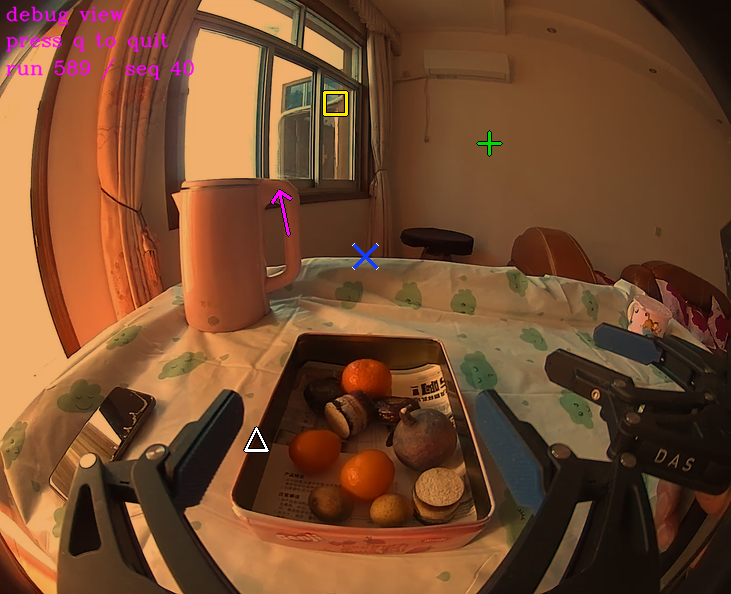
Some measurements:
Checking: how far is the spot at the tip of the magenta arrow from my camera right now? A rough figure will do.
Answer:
0.3 m.
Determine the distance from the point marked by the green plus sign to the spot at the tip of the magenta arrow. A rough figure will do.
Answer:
2.4 m.
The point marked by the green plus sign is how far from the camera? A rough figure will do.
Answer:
1.9 m.
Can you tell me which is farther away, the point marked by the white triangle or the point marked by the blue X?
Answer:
The point marked by the blue X.
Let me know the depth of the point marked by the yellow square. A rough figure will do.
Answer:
1.7 m.
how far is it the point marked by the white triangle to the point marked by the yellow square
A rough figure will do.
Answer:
2.3 m.
